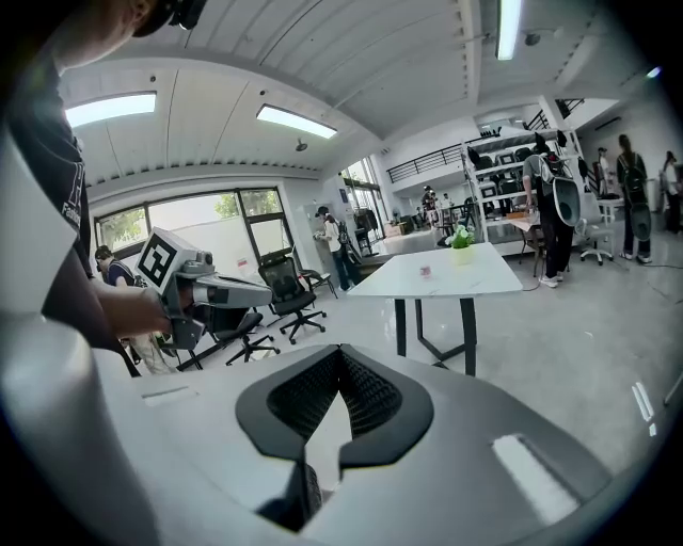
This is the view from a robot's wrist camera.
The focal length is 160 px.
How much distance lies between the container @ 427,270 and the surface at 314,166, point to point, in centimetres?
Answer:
405.3
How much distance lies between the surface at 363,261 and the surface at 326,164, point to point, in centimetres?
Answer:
268.3
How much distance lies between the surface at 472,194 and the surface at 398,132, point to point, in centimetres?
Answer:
184.6
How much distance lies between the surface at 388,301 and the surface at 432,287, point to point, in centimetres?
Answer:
169.2
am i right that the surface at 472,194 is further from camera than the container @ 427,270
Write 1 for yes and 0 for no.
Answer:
1
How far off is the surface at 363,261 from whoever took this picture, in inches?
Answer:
157.8
